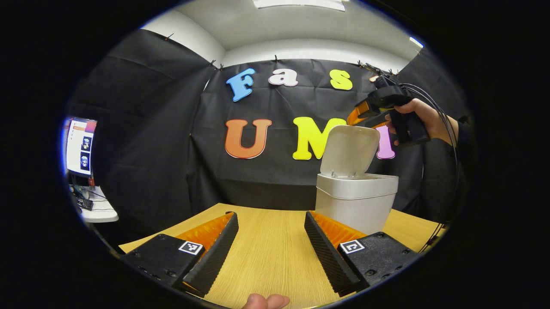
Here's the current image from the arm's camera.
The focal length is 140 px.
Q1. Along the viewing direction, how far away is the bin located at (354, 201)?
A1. 23.5cm.

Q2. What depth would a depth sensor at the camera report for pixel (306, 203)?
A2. 76.5cm.

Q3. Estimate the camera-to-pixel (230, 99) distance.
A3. 86.7cm.

